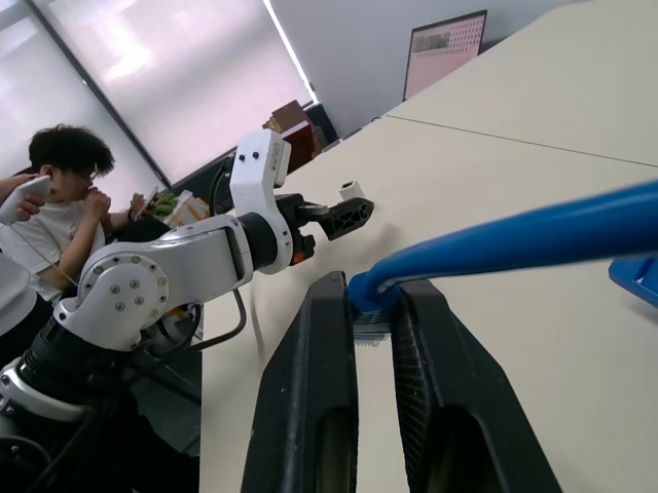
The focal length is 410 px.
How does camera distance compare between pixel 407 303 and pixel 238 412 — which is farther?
pixel 238 412

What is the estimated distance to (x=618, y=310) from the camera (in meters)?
0.218

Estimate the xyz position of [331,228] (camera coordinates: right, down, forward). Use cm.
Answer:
(0.5, -1.9, 38.2)

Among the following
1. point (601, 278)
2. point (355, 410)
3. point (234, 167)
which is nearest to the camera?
point (355, 410)

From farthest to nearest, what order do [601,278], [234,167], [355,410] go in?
[234,167]
[601,278]
[355,410]

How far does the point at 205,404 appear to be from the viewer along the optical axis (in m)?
0.314

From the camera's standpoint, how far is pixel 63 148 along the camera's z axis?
3.511ft

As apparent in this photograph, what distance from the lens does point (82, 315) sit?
25.6 cm

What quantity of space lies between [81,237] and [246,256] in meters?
1.015

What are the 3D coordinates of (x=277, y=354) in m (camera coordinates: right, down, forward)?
(-0.009, 0.018, 0.070)

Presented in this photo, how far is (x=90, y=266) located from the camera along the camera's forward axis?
0.258 meters

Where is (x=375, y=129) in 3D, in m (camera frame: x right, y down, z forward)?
(0.083, -0.200, 0.684)

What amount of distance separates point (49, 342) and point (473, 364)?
283 mm

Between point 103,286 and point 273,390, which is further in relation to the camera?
point 103,286

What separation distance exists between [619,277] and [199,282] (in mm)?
254

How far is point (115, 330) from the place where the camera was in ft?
0.867

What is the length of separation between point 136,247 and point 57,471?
147mm

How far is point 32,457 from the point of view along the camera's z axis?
0.246 meters

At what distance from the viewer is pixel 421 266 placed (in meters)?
0.061

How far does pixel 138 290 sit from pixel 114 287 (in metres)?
0.014

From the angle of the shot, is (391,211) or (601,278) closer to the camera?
(601,278)

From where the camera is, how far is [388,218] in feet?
1.345

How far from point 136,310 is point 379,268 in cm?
24.1
